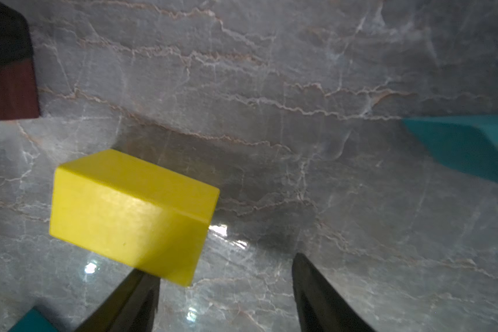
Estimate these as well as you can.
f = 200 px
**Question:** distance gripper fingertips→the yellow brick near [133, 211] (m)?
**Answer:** Approx. 0.051m

